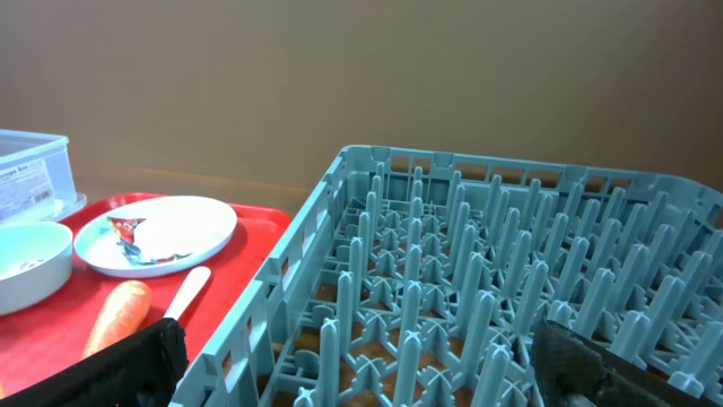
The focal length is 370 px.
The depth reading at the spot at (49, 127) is 0.71 m.
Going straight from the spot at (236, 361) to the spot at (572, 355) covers 0.20 m.
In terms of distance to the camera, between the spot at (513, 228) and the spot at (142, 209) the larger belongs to the spot at (142, 209).
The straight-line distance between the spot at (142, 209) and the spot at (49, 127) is 0.40 m.
